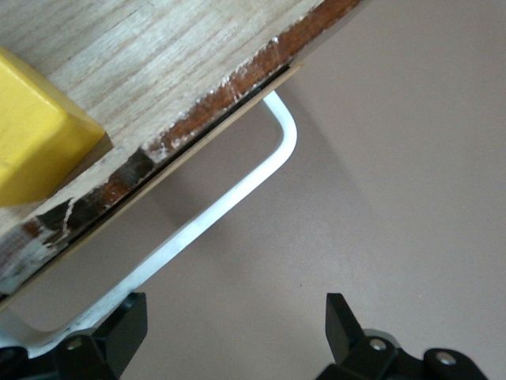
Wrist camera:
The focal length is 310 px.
I want to know the distance between the gripper fingertips and the block seen at (48, 134). I need it in meters. A rough figure will do. Format: JSON
Answer:
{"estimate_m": 0.12}
